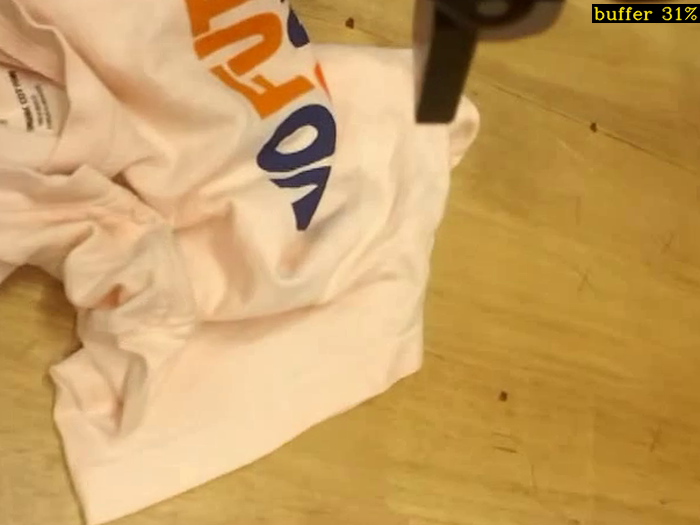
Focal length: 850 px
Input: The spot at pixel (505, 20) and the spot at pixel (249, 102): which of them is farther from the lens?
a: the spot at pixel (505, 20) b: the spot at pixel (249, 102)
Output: b
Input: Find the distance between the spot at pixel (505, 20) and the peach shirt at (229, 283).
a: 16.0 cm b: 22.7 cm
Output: b
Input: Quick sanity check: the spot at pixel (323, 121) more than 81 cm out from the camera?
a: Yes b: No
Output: b
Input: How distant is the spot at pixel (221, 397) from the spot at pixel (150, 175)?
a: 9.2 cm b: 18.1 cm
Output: a
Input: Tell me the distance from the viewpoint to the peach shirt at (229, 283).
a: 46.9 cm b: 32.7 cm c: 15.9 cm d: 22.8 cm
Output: b
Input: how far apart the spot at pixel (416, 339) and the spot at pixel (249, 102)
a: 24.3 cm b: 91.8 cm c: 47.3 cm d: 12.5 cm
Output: d
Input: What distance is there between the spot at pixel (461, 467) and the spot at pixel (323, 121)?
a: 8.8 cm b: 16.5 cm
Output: b
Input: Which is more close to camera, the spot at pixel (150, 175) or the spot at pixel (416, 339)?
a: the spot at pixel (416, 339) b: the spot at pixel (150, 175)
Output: b
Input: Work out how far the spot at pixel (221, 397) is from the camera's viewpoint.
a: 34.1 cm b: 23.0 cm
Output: a
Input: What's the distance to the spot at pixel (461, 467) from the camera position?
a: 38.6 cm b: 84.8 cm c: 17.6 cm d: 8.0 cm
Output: a
